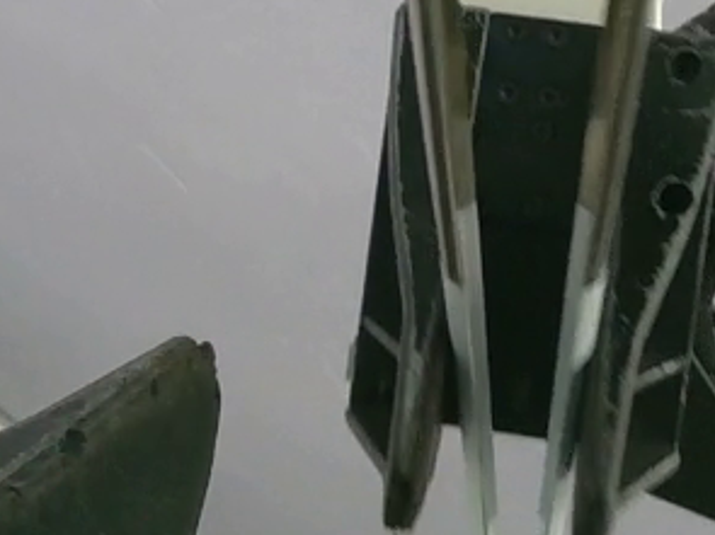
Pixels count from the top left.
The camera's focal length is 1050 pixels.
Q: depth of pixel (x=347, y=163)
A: ~725 mm
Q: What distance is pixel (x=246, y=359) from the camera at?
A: ~767 mm
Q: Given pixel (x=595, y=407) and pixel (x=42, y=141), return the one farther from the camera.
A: pixel (x=42, y=141)
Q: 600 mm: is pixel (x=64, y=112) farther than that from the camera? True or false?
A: true
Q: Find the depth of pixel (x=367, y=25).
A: ~707 mm
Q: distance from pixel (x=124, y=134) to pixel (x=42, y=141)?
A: ~58 mm
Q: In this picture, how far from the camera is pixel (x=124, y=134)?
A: ~748 mm
